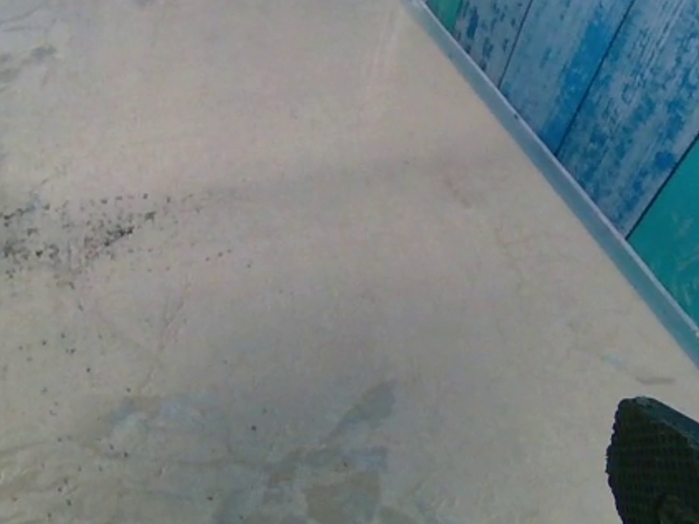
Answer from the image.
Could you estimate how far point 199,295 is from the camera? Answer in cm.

Estimated at 29.0 centimeters.

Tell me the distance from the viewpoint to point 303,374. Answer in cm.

Looks like 27.6 centimeters.

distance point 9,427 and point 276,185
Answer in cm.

About 17.1 centimeters apart.

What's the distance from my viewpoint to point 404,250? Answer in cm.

I'd estimate 32.9 centimeters.

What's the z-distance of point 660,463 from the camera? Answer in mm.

That's 88 millimeters.

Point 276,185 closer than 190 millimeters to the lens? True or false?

False

